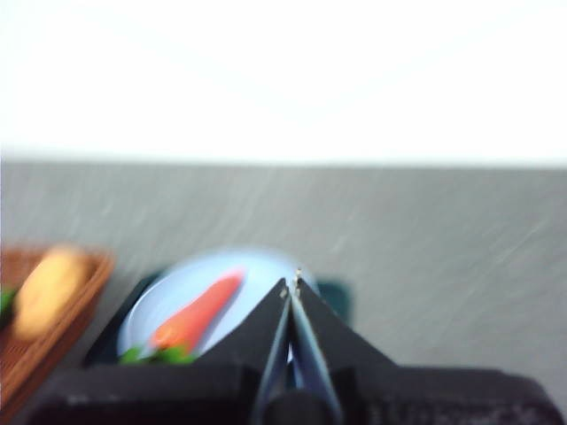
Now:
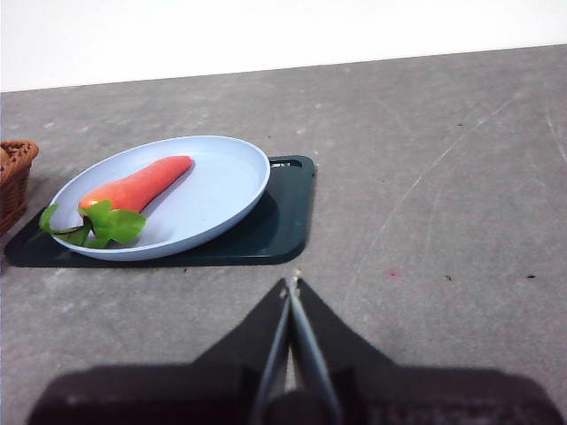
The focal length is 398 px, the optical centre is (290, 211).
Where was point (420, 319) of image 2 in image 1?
out of view
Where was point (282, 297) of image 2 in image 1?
on the gripper
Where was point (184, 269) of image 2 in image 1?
hidden
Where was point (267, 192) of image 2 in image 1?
hidden
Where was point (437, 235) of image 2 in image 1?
hidden
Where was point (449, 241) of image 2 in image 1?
hidden
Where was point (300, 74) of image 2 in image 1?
[335, 168]
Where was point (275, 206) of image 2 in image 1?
hidden
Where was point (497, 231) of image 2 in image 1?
hidden
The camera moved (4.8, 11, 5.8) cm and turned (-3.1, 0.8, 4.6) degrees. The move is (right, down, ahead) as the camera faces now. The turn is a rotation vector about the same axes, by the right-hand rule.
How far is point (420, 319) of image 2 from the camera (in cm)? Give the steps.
In image 1: out of view, so can't triangulate
Depth by eye ≈ 25.2 cm
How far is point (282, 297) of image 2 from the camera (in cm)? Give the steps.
In image 1: it moves with the camera, so can't triangulate
Depth by eye ≈ 11.2 cm
